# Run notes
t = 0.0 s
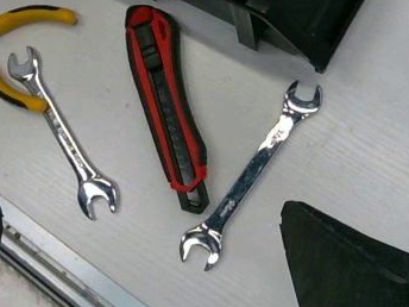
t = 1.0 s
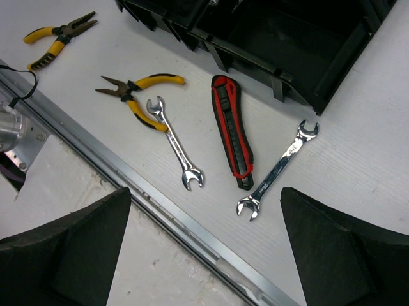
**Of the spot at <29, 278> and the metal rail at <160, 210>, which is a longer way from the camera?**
metal rail at <160, 210>

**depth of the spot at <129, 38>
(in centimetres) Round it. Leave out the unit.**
41

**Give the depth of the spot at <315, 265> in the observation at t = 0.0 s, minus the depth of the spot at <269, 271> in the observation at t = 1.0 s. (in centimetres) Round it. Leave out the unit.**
-18

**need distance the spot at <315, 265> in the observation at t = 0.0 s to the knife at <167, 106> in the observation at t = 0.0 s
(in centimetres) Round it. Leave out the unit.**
22

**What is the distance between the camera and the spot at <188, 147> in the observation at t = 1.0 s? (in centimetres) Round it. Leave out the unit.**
36

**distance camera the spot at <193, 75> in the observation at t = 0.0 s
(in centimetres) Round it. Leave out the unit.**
34

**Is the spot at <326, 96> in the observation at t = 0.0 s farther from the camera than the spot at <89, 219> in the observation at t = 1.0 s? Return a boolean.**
True

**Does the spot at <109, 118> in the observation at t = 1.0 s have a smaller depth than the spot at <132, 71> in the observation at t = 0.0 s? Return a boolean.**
False

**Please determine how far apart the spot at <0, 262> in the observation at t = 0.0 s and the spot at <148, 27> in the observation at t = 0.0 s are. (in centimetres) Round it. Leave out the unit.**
21

